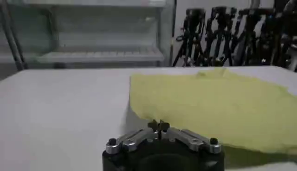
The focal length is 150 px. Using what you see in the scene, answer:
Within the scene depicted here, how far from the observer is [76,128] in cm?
32.7

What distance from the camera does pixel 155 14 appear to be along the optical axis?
135.1cm

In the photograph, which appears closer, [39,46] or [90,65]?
[39,46]

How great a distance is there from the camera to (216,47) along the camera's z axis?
132.2 centimetres

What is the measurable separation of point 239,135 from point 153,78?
34.6cm

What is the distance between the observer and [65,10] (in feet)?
4.156

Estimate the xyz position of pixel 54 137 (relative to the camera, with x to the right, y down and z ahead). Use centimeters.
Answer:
(-18.8, 10.0, 30.2)

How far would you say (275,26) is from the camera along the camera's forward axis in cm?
137.3

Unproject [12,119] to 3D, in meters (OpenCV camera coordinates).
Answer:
(-0.315, 0.073, 0.350)

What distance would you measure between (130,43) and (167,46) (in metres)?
0.454

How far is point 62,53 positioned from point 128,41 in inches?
22.21

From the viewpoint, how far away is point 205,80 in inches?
22.18

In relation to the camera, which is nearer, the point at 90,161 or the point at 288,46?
the point at 90,161

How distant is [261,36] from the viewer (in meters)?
1.373

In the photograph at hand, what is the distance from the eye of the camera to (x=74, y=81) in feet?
1.789

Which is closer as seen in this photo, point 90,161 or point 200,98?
point 90,161

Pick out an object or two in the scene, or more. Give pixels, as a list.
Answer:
- cloth (218,107)

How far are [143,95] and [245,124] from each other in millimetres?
262
